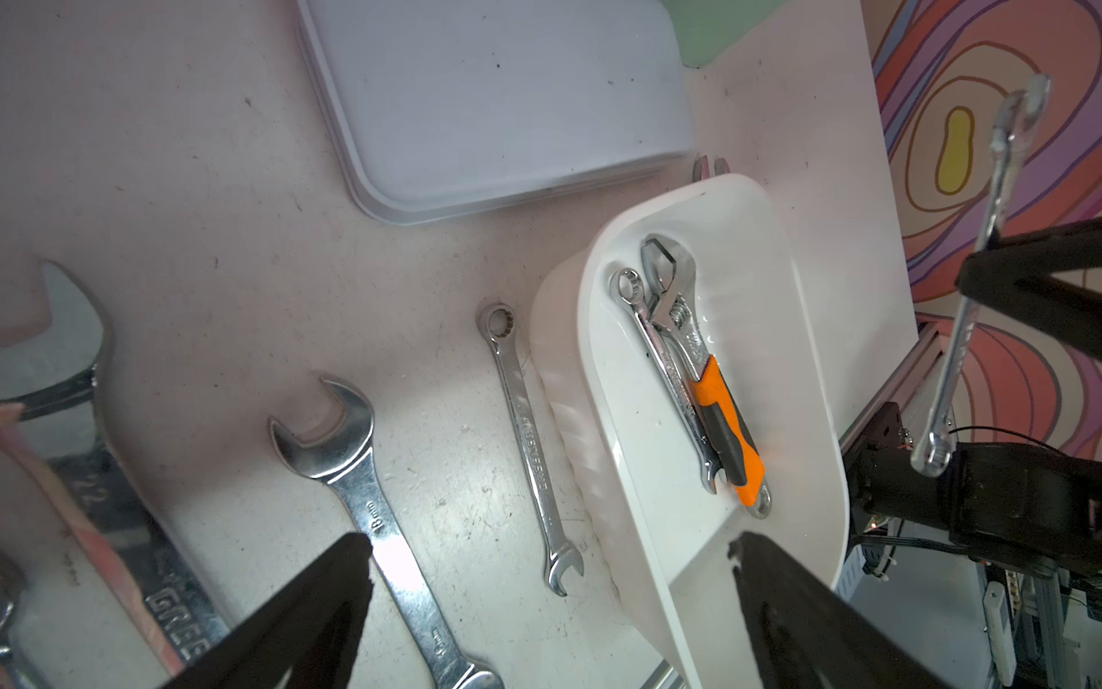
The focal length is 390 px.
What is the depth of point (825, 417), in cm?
24.4
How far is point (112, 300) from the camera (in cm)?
12.5
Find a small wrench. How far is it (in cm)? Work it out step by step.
Position in the image: (499, 333)
Edges: (493, 304), (564, 570)
Apparent size = √((564 − 493)² + (570 − 304)²) = 275 px
Physical size ≈ 13.8 cm
Distance from the camera = focal length × physical size / apparent size = 390 × 13.8 / 275 = 19.6 cm
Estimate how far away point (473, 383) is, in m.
0.187
